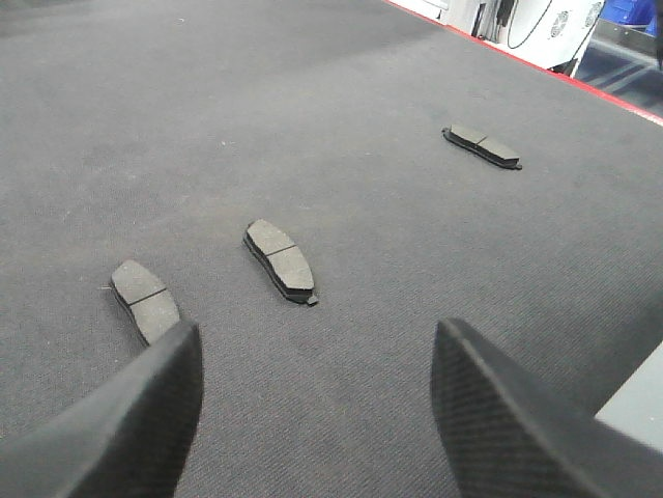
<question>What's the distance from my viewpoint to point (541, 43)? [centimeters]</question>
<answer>169.5 cm</answer>
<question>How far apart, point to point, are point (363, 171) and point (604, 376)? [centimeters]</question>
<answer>32.3 cm</answer>
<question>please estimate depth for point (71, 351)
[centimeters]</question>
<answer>38.8 cm</answer>
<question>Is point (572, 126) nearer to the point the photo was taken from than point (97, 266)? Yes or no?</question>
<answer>No</answer>
